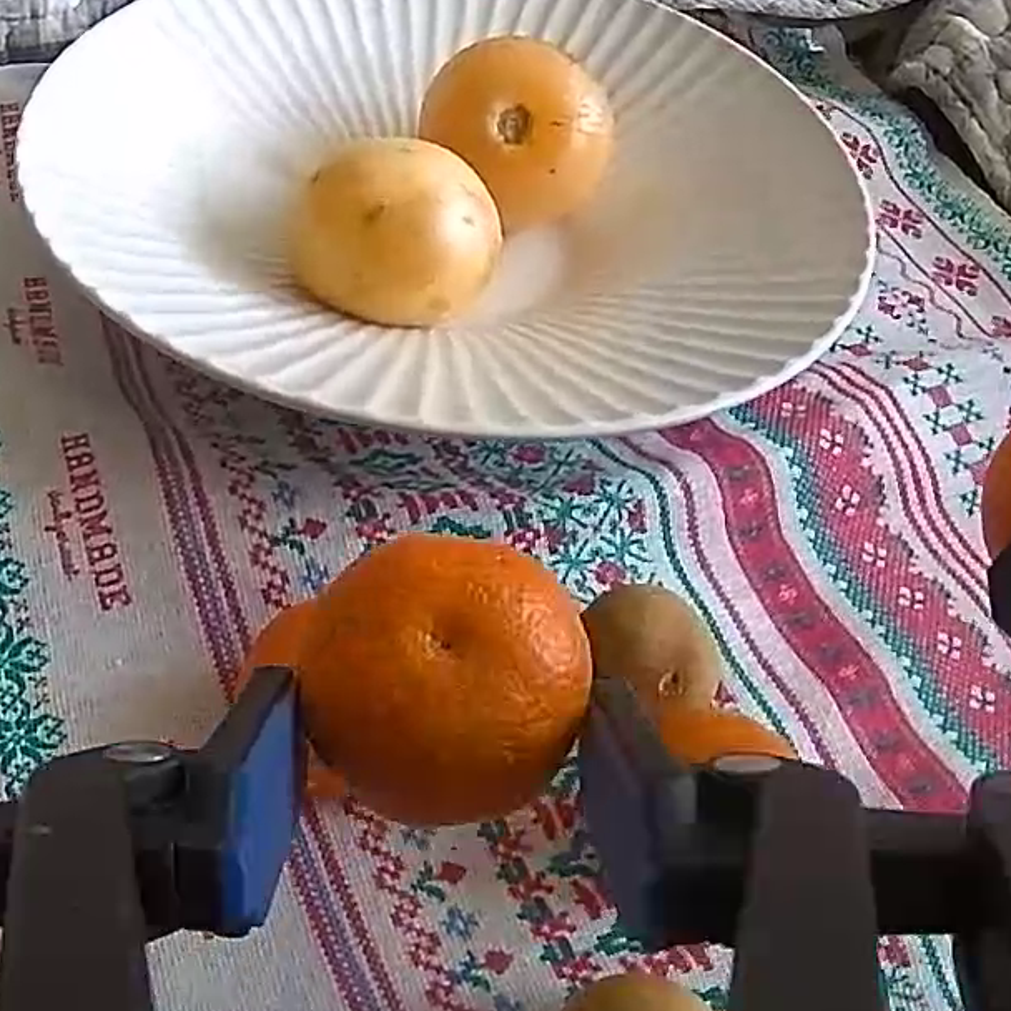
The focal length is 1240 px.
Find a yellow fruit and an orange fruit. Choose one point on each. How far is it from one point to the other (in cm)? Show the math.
Yellow fruit: at (398, 236), depth ≈ 27.5 cm
Orange fruit: at (444, 657), depth ≈ 13.9 cm
Gap in the image plane ≈ 6.8 cm
Depth gap = 27.5 − 13.9 = 13.6 cm
Total distance = √(gap in the image plane² + depth gap²) = √(6.8² + 13.6²) = 15.2 cm
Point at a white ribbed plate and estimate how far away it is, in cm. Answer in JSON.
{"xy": [722, 251], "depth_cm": 30.9}
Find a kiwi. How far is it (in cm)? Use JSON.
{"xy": [647, 634], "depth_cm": 22.6}
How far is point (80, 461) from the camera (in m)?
0.25
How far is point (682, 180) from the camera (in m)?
0.34
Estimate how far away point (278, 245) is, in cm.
30.6
